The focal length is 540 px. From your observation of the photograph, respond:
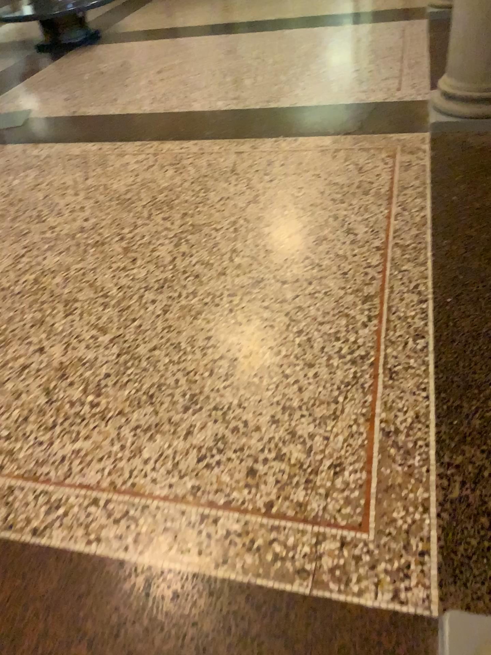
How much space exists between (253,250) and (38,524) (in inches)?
57.4

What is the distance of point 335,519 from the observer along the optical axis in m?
1.45

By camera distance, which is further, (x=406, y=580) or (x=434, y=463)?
(x=434, y=463)

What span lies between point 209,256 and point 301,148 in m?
1.21

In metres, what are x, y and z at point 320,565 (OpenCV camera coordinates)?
(0.19, 0.61, 1.36)

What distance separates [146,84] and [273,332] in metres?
3.63

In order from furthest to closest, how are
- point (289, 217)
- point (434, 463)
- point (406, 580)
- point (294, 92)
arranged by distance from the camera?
point (294, 92)
point (289, 217)
point (434, 463)
point (406, 580)

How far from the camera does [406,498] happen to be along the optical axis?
1.47m

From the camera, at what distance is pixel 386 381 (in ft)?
5.91

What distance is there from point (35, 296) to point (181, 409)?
104 centimetres

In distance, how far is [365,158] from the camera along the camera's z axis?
3.10m

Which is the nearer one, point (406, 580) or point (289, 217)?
point (406, 580)

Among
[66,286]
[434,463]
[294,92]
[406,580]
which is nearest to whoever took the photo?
[406,580]

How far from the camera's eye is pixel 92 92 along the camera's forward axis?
15.8ft

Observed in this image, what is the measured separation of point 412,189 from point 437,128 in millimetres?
797

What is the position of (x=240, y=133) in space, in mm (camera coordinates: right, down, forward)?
(-27, -1267, 3662)

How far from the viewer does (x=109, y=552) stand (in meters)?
1.46

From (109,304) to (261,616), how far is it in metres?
1.42

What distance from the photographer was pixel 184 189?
3.08 meters

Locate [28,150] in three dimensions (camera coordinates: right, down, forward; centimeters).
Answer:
(-154, -121, 386)

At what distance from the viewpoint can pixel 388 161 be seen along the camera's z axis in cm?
304

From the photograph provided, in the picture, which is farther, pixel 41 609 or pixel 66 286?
pixel 66 286

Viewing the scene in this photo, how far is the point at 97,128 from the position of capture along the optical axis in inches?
159
